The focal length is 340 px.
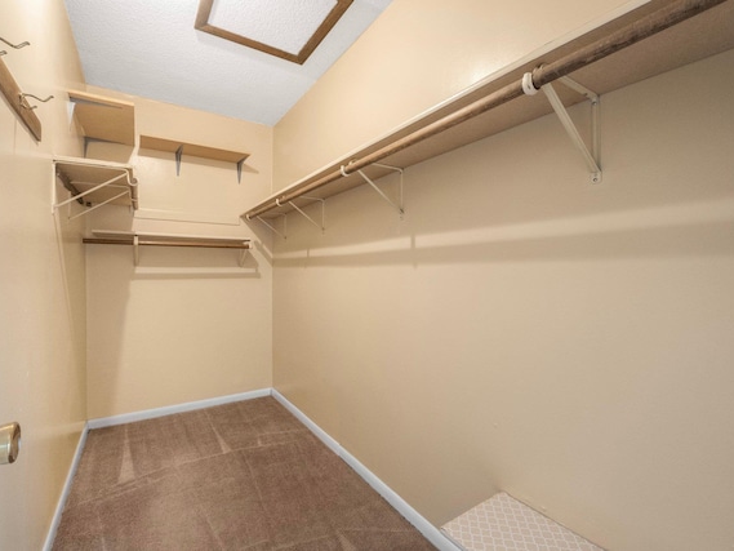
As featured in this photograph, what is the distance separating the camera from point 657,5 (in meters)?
0.72

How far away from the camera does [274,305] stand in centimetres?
336

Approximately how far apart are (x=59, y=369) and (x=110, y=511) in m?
0.79

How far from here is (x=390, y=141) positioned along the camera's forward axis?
4.63ft

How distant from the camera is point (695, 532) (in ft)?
2.87

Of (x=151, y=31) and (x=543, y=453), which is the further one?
(x=151, y=31)

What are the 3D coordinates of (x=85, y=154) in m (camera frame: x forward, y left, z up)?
(2.55, 2.17, 0.93)

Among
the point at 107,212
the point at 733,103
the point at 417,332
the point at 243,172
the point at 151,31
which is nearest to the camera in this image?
the point at 733,103

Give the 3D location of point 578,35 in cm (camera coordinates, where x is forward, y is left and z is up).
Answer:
(80, -49, 56)

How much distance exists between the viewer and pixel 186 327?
3.00m

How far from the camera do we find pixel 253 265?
331cm

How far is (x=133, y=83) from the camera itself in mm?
2569

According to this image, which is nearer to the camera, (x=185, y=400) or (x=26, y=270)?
(x=26, y=270)

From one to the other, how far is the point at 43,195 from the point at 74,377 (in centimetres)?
128

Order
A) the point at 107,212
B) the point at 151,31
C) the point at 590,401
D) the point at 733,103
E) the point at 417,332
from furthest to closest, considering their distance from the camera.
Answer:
the point at 107,212, the point at 151,31, the point at 417,332, the point at 590,401, the point at 733,103

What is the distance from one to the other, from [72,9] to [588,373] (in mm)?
3035

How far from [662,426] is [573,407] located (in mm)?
220

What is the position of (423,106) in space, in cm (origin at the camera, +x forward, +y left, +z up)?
(164, -27, 81)

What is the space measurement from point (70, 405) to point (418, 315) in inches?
81.9

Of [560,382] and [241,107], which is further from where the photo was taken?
[241,107]

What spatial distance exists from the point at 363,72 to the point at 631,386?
2048 mm

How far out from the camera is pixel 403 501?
1.76 m

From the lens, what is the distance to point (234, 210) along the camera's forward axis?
3205 millimetres
